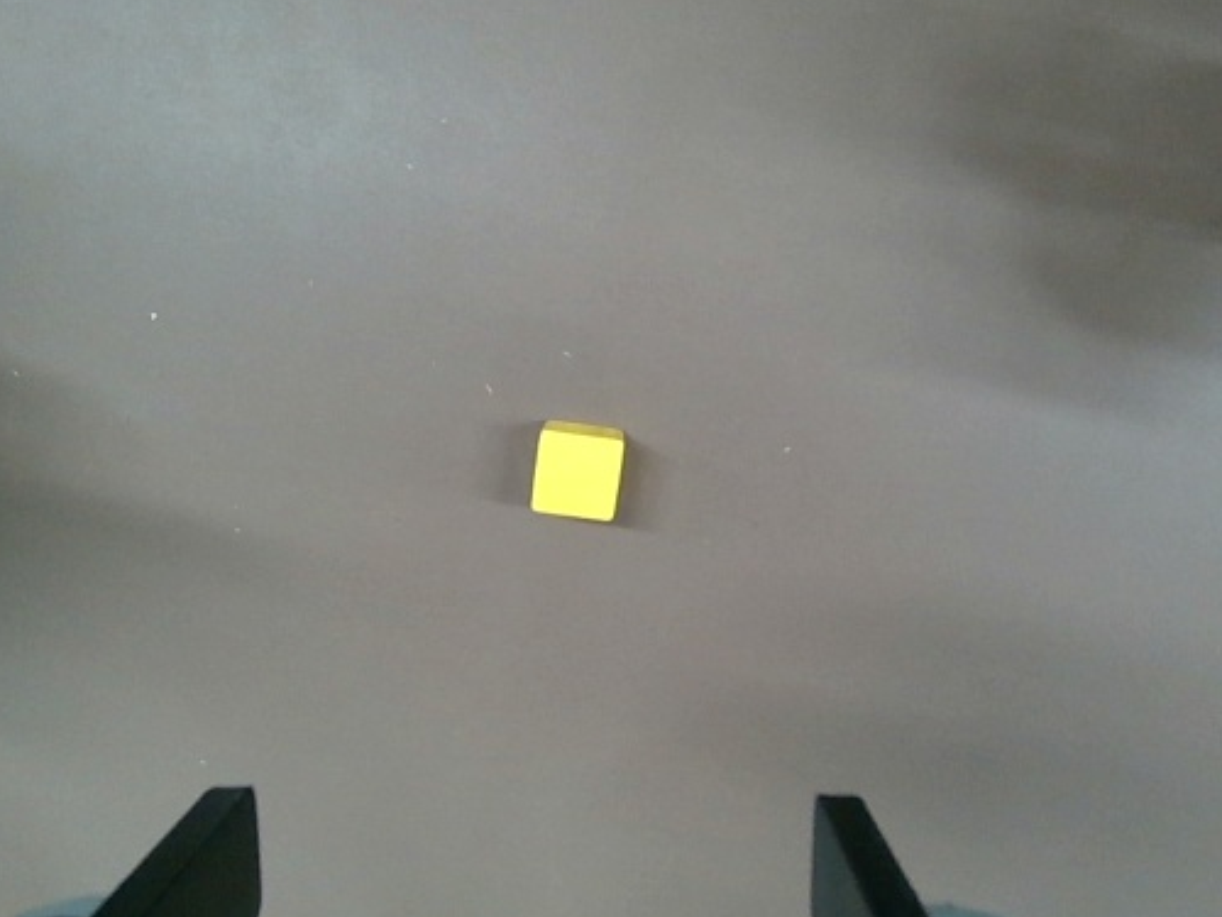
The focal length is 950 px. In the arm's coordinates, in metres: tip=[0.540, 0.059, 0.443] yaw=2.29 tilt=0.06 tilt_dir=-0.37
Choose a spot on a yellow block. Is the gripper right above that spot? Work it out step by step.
Yellow block: pixel (578, 482)
Where the gripper would land: (620, 476)
Gap right in the picture: about -0.025 m
Gap up in the picture: about -0.004 m
Picture right, in the arm's axes = (cos(yaw), sin(yaw)) = (cos(2.29), sin(2.29)) = (-0.659, 0.752)
Picture up, in the arm's axes = (-sin(yaw), cos(yaw)) = (-0.752, -0.659)
Move = gap right * picture right + gap up * picture up = -0.025 * (-0.659, 0.752) + (-0.004) * (-0.752, -0.659) = (0.019, -0.016) m
Target = tip + move = (0.540, 0.059) + (0.019, -0.016) = (0.559, 0.043) m
Distance to move = sqrt(0.019^2 + (-0.016)^2) = 0.025 m
Lined up (within 0.02 m)? 0.025 >= 0.02, so no
